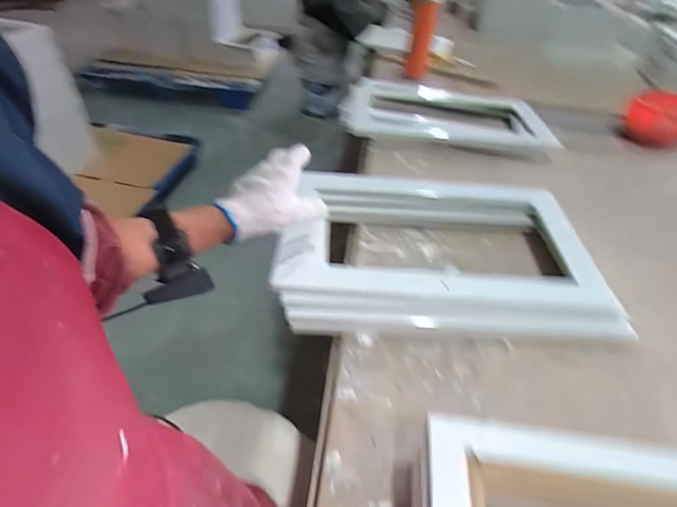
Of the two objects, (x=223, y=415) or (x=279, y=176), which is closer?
(x=279, y=176)

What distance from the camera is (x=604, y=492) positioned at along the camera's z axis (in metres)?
0.316

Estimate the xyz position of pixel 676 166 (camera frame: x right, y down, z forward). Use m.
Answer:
(0.660, -0.170, 0.801)

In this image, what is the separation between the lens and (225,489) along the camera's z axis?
0.365 m

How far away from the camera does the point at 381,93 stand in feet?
3.363

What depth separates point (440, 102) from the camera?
1.021 m

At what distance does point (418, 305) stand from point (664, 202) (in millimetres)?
580

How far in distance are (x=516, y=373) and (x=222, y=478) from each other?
1.087 feet

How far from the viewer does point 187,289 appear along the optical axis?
44.3cm

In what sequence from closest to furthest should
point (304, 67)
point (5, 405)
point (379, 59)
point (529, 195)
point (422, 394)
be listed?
point (5, 405)
point (422, 394)
point (529, 195)
point (379, 59)
point (304, 67)

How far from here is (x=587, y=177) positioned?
755mm

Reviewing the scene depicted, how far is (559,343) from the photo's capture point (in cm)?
50.9

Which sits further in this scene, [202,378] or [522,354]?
[202,378]

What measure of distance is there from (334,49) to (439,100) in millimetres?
1423

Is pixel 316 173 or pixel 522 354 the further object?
pixel 316 173

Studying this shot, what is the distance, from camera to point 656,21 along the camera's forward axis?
1.485 meters

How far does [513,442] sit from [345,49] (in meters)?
2.206

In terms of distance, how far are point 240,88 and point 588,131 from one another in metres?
2.185

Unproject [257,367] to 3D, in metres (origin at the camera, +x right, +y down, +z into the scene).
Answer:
(-0.294, 0.412, 1.468)

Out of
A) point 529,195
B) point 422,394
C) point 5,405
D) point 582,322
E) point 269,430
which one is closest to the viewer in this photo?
point 5,405

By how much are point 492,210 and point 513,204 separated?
0.031 m

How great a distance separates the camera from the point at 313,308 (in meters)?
0.487

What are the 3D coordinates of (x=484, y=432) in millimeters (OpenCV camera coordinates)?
(119, 146, 333)
